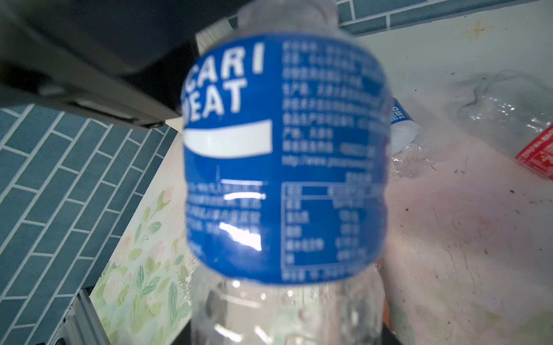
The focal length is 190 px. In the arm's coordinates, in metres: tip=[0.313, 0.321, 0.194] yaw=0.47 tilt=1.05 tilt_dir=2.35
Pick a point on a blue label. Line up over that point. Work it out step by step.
Blue label: at (400, 115)
Where the gripper would land: (351, 293)
Offset right in the picture ≈ 0.097 m
Offset up in the picture ≈ 0.169 m
Picture right, in the arm's axes = (cos(yaw), sin(yaw)) = (cos(0.47), sin(0.47)) = (0.892, 0.453)
Picture up, in the arm's axes = (-sin(yaw), cos(yaw)) = (-0.453, 0.892)
Move = offset right × picture right + offset up × picture up = 0.097 × (0.892, 0.453) + 0.169 × (-0.453, 0.892) = (0.010, 0.195) m
Goal = tip + move = (0.313, 0.321) + (0.010, 0.195) = (0.323, 0.516) m
Distance to move = √(0.010² + 0.195²) = 0.195 m
Lined up to begin with (within 0.02 m)? 0.195 ≥ 0.02, so no
